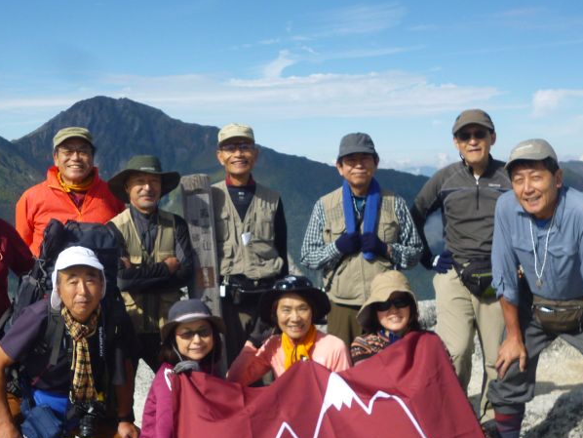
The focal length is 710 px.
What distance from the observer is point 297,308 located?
6.20 metres

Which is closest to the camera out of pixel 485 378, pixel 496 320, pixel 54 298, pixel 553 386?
pixel 54 298

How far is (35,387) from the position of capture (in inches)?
230

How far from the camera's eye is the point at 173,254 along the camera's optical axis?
7.27 metres

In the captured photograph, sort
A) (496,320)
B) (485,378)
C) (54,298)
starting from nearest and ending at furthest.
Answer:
(54,298), (496,320), (485,378)

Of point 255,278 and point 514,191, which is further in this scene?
point 255,278

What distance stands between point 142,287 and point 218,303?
976mm

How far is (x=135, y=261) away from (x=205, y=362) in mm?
1656

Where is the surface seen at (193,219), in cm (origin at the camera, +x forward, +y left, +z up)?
(774, 106, 0)

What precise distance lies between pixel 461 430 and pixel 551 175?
2.18 m

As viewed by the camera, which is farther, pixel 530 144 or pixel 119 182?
pixel 119 182

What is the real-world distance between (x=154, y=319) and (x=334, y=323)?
1.85 m

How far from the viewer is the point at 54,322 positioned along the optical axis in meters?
5.68

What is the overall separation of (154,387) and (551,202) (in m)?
3.54

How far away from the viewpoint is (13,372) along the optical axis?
583cm

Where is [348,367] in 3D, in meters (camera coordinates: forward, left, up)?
(6.18, -0.50, -1.30)

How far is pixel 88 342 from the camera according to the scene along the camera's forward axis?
5778 mm

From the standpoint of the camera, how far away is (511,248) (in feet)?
20.4

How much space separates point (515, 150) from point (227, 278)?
3258mm

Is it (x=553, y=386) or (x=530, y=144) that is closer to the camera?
(x=530, y=144)

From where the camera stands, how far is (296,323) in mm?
6184

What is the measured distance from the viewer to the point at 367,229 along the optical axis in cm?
726

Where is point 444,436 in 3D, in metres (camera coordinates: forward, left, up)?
(5.62, -1.22, -1.73)
